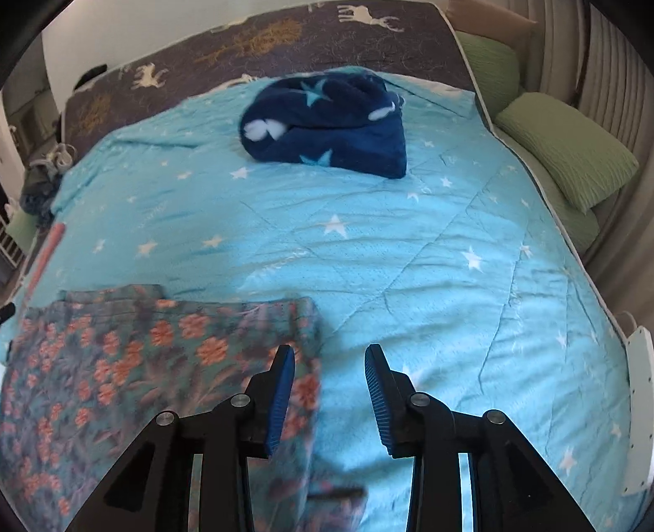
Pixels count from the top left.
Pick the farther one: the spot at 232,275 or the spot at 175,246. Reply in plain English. The spot at 175,246, by depth.
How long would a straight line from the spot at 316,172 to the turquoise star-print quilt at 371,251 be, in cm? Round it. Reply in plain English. Roughly 12 cm in a straight line.
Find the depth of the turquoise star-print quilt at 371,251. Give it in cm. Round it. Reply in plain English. About 19 cm from the camera.
